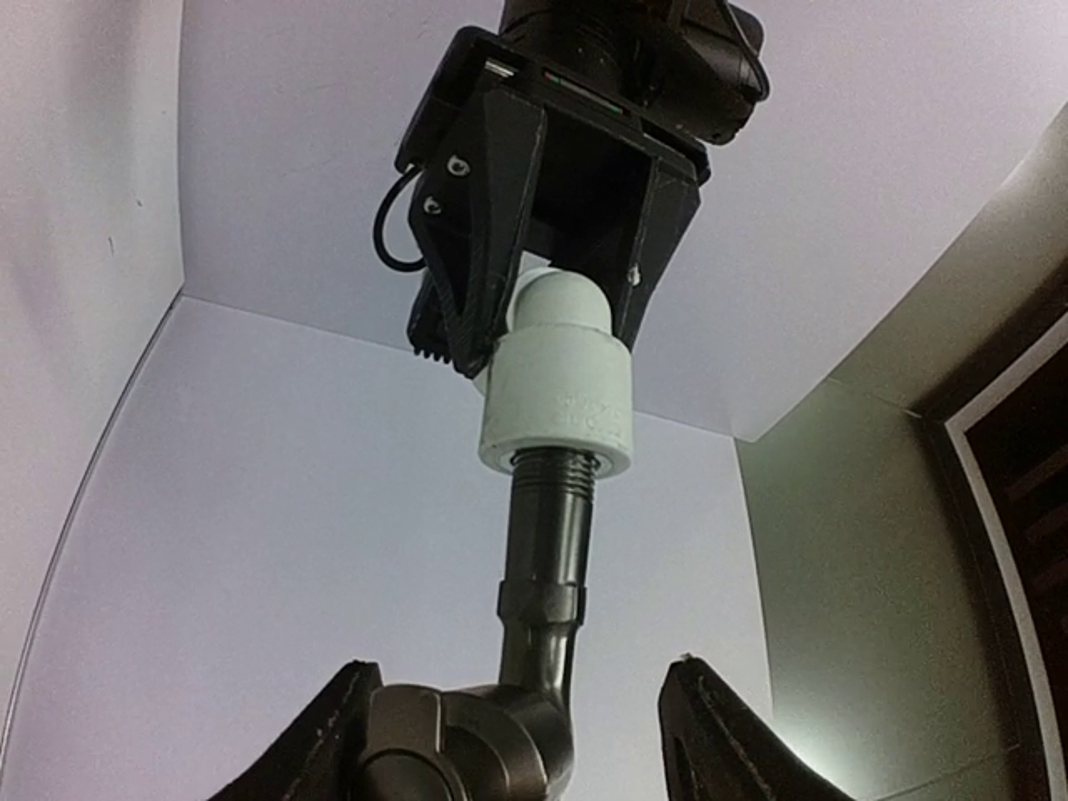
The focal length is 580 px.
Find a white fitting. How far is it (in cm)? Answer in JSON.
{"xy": [558, 387], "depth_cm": 13.1}
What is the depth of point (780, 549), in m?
0.889
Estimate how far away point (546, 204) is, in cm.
19.7
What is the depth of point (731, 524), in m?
0.868
